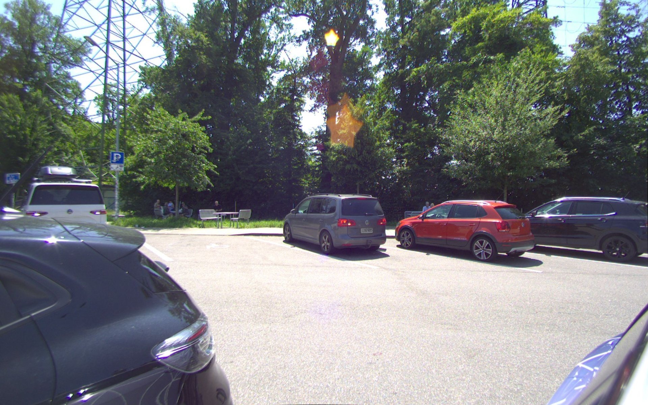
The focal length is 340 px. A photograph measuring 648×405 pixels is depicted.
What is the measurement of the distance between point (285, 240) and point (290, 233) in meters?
0.68

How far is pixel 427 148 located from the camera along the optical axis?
2424cm

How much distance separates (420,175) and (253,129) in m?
15.2

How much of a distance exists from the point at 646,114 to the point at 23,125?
45461 millimetres

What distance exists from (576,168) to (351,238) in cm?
1856

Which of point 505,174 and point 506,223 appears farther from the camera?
point 505,174

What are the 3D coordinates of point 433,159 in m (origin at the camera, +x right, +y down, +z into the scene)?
(8.27, -2.71, 24.36)

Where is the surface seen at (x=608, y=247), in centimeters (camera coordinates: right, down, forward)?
(741, 121, 859)

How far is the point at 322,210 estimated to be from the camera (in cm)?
972

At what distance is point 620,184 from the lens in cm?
1987

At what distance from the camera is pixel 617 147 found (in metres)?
18.7

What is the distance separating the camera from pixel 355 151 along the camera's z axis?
17.5 metres

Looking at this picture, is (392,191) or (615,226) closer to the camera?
(615,226)

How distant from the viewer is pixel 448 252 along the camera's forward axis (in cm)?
938

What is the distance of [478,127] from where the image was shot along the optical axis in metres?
17.2

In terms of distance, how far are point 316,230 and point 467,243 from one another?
13.3 ft

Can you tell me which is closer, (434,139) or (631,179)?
(631,179)

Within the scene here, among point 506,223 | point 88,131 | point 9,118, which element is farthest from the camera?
point 88,131

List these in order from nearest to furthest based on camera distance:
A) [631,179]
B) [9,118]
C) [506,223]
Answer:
1. [506,223]
2. [631,179]
3. [9,118]

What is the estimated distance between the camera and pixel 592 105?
20.1 m

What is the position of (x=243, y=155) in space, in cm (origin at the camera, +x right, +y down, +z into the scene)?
(-601, -332, 2646)

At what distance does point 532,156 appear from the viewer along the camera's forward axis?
15.8 m

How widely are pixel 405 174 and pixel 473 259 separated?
648 inches
